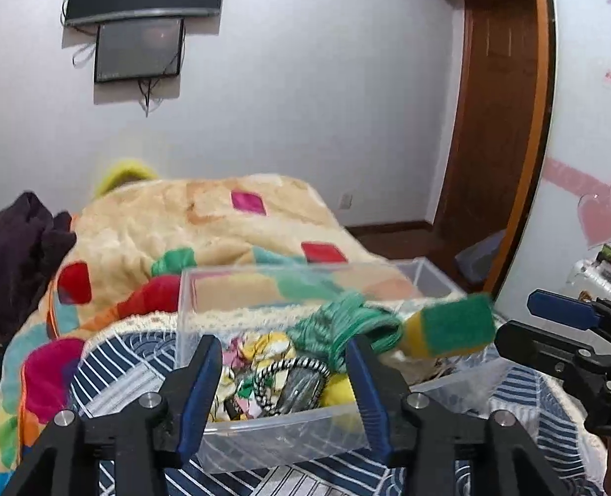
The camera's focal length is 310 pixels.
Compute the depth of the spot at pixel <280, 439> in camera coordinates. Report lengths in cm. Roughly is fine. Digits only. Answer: 14
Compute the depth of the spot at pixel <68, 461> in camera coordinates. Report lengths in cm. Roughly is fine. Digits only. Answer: 4
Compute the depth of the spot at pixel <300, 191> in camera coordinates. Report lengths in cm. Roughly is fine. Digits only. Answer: 87
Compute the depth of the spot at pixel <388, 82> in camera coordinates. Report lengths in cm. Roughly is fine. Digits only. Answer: 166
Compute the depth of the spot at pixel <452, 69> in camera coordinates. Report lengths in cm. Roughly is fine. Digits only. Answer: 183
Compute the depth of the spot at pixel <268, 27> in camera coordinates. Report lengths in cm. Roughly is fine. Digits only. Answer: 122
